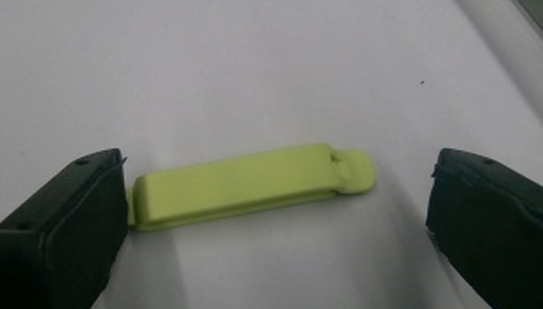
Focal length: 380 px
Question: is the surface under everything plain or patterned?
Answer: plain, with a tiny dark speck

Question: Between pixel 137,25 and pixel 526,227, which is nearer the lens?
Answer: pixel 526,227

Question: The green clip seen at 250,183 is how far from the camera?
Answer: The green clip seen at 250,183 sits about 9.5 cm away.

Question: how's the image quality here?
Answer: it's a bit soft and grainy, with fairly dim, flat lighting.

Question: From the camera, how far is pixel 49,208?
Answer: Looks like 6.1 cm.

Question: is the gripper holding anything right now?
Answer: no, the jaws are open

Question: Checking: how far is pixel 7,100 from my camera right now?
Answer: That's 11.3 cm.

